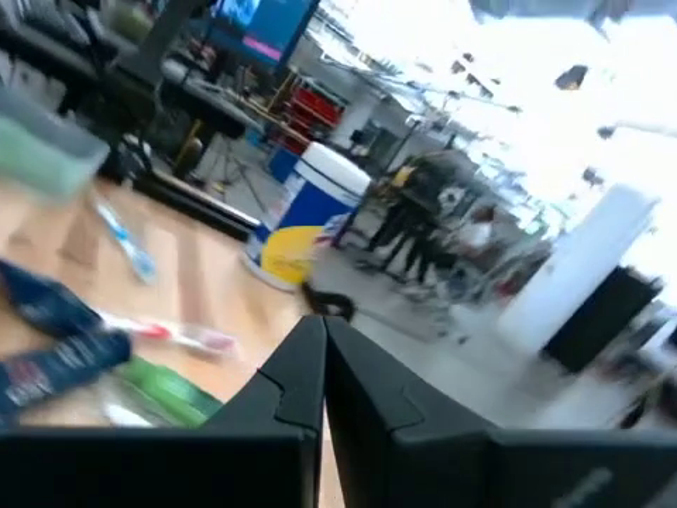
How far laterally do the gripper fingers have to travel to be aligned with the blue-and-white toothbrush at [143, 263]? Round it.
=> 0.16 metres to the left.
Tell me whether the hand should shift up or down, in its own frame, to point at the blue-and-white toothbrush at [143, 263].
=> Down.
